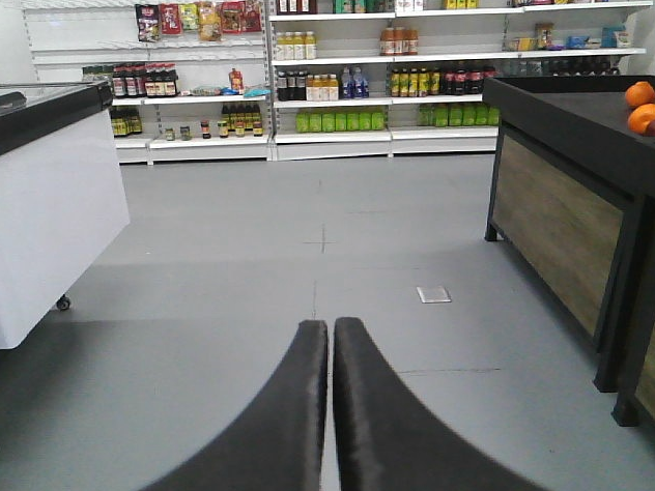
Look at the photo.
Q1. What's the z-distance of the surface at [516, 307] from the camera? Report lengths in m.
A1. 1.88

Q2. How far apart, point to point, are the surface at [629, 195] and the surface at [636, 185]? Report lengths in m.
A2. 0.16

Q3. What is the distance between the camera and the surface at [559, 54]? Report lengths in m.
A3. 3.59

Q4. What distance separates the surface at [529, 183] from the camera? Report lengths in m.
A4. 1.91

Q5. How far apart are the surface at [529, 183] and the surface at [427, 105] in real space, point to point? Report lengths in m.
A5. 2.19

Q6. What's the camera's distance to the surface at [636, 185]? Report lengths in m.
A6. 1.13

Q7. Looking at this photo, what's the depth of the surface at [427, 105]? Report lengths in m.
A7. 3.93

